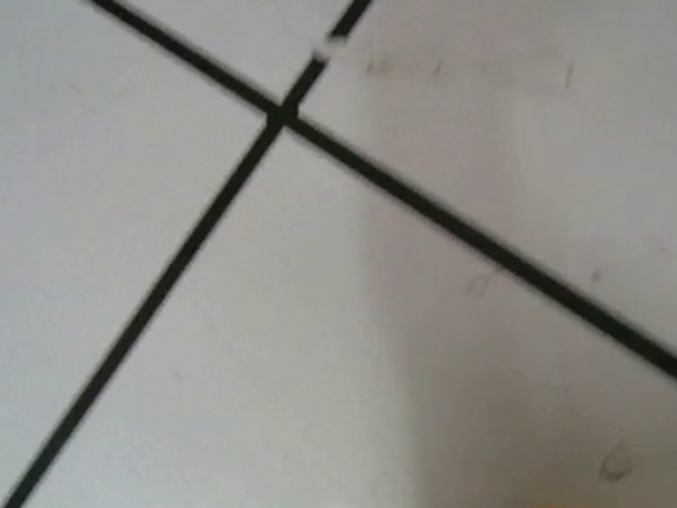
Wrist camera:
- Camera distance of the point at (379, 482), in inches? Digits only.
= 4.8
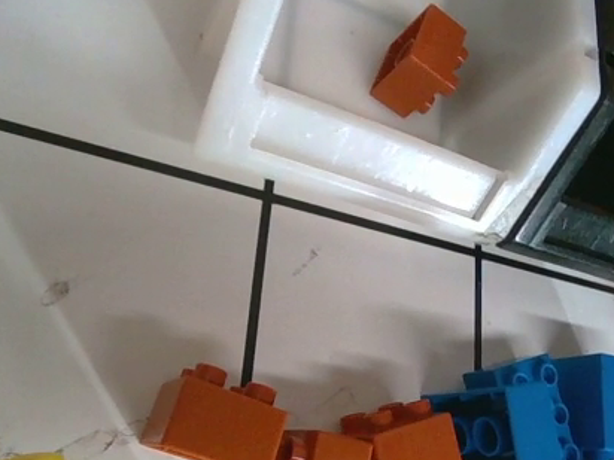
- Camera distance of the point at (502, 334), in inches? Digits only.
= 9.8
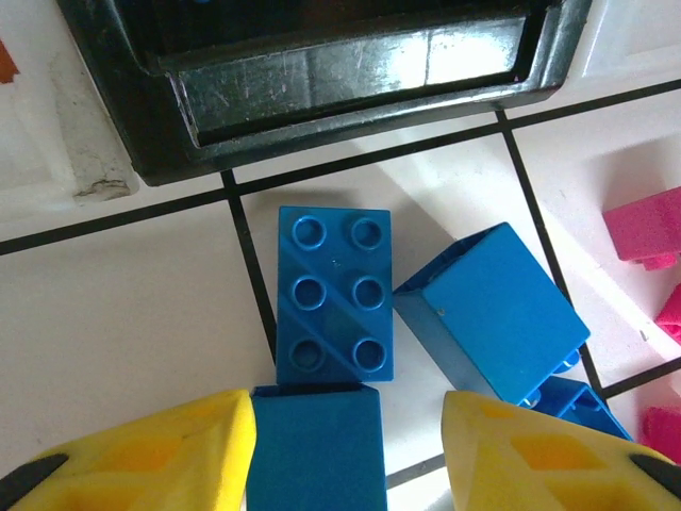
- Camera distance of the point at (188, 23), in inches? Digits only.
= 5.2
